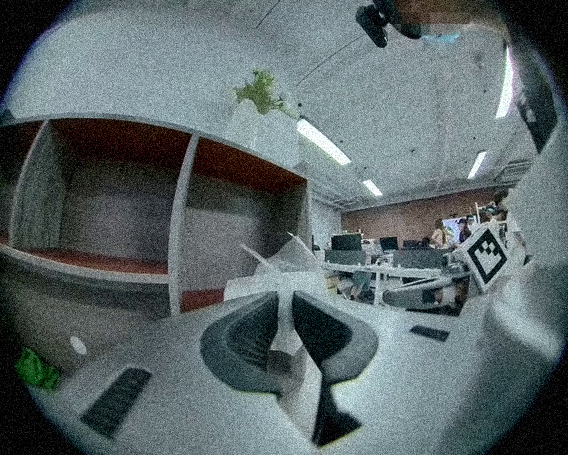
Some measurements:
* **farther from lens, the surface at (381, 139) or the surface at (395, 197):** The surface at (395, 197).
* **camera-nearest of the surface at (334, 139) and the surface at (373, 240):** The surface at (334, 139).
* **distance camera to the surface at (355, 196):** 3.98 m.
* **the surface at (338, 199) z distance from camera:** 4.28 m.
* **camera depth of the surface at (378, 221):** 4.06 m.
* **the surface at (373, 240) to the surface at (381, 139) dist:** 2.16 m.
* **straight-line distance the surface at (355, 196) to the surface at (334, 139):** 2.54 m.
